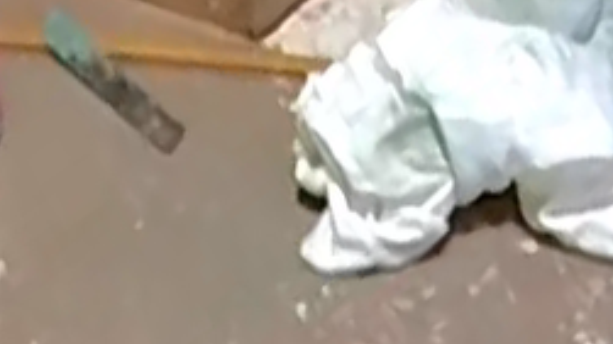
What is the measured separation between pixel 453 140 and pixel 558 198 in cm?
6.4

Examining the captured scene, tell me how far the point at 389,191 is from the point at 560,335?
0.091 meters

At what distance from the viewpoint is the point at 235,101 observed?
2.291 ft

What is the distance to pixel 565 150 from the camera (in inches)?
23.35

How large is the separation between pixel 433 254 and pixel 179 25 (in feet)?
0.627

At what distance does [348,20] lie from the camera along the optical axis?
0.770 metres

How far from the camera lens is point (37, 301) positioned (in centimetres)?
59.8

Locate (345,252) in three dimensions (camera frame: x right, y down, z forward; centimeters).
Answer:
(1.6, 3.4, 61.8)

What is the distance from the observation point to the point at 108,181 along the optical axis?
2.132ft

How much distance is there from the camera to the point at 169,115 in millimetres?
683

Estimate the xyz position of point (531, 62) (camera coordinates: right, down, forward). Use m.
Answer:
(0.090, -0.044, 0.598)

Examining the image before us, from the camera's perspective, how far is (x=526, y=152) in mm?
599

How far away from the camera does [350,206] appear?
0.613 meters

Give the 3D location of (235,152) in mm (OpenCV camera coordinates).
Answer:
(-33, -9, 675)

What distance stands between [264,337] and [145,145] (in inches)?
4.85

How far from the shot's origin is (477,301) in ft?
2.023
